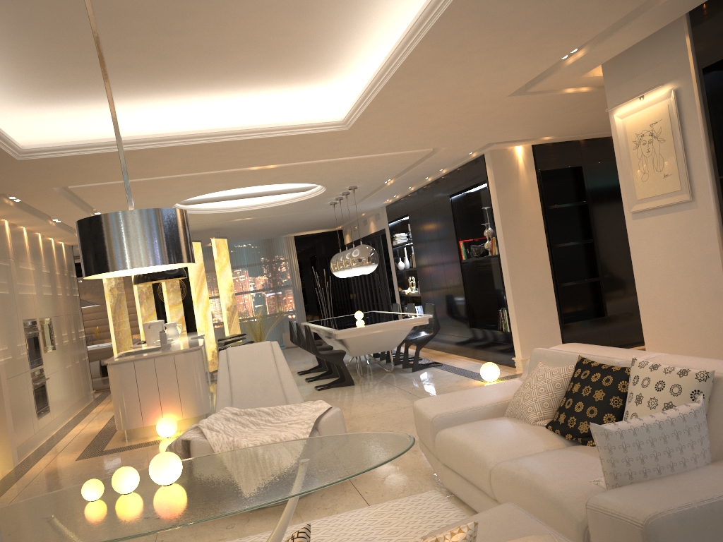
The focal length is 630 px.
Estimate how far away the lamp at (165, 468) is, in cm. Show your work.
Edge pixels: (165, 451), (165, 485)
Physical span ≈ 15.3 cm
Span in the image = 485 - 451 = 34 px
Distance from the camera = focal length · physical span / span in the image = 630 · 15.3 / 34 = 283.5 cm
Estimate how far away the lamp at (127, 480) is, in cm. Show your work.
Edge pixels: (111, 480), (139, 480)
Physical span ≈ 12.5 cm
Span in the image = 139 - 111 = 28 px
Distance from the camera = focal length · physical span / span in the image = 630 · 12.5 / 28 = 281.2 cm
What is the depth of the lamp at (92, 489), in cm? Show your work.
Edge pixels: (81, 489), (104, 489)
Physical span ≈ 10.2 cm
Span in the image = 104 - 81 = 23 px
Distance from the camera = focal length · physical span / span in the image = 630 · 10.2 / 23 = 279.4 cm
